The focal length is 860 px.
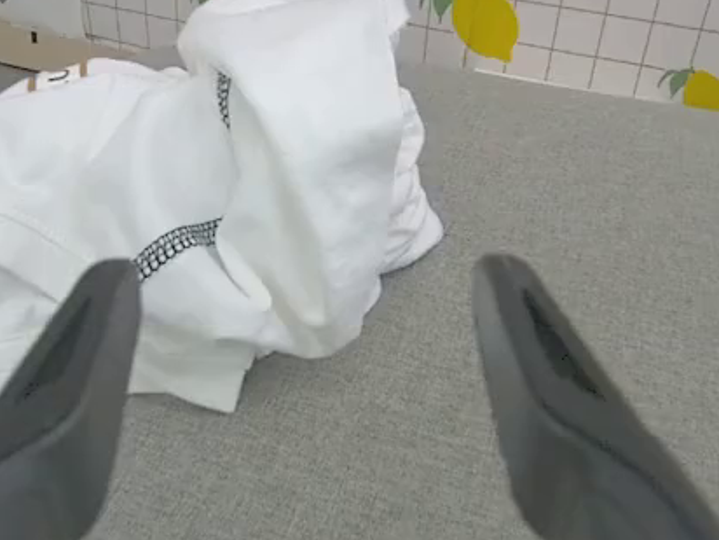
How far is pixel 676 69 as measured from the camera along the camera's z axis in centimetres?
98.4

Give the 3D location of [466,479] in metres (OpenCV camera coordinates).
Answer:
(0.031, 0.063, 0.269)

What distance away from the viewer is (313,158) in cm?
26.0

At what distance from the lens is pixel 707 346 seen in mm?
316

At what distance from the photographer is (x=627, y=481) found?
3.83 inches

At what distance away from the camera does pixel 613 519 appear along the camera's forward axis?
0.096 meters

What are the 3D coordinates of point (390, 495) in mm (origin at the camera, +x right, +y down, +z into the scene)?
(8, 67, 263)

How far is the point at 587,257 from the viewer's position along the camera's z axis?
35.7cm

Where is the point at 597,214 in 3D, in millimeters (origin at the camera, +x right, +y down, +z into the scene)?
(102, -25, 385)

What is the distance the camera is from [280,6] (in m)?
0.287

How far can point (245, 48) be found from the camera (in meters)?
0.264

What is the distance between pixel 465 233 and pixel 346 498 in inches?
5.65

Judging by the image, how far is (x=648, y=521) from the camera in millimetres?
93
